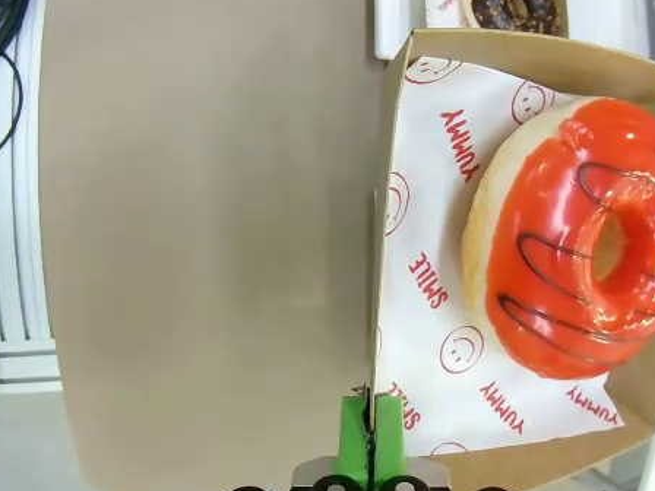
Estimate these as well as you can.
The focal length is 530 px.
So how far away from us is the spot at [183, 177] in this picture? 0.381 m.
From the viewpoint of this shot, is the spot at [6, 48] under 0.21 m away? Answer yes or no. No.
